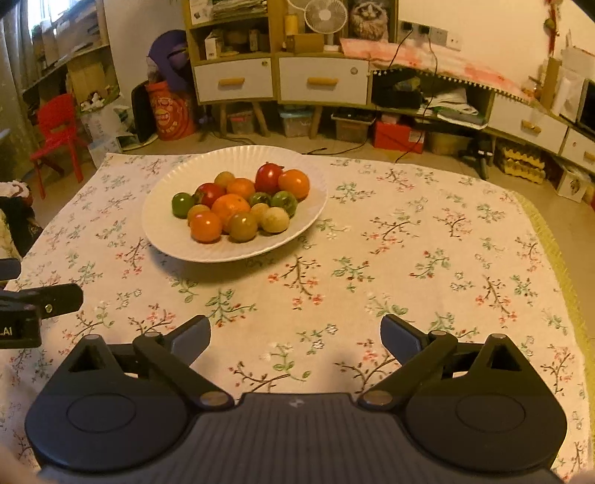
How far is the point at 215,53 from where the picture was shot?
3.101 feet

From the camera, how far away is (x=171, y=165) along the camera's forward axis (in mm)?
426

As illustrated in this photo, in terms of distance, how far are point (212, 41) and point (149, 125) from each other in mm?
612

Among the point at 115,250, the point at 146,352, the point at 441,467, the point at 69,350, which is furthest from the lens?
the point at 115,250

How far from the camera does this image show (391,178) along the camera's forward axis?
36.7cm

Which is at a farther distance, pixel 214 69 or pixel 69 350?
pixel 214 69

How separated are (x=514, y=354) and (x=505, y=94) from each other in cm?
126.8

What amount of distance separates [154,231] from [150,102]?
1352 mm

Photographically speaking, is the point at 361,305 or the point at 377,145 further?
the point at 377,145

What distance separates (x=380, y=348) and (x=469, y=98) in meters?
1.254

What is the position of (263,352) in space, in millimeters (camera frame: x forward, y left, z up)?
(211, 25, -79)

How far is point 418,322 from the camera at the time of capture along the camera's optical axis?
8.52 inches

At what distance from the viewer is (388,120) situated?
1.045m

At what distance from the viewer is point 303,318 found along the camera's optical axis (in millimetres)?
231

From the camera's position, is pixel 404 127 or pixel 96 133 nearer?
pixel 404 127

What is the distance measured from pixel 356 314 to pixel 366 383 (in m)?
0.062

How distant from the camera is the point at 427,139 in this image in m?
1.076

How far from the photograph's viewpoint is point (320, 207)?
268 millimetres

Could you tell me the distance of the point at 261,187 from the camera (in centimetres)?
30.9

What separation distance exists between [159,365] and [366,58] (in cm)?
115.1

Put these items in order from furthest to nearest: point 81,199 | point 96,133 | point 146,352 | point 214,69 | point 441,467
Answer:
point 96,133
point 214,69
point 81,199
point 146,352
point 441,467

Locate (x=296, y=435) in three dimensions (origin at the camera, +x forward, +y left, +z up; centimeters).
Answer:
(4.6, 0.0, -3.5)

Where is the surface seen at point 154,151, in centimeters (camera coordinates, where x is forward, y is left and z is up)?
(124.0, 73.2, 53.1)
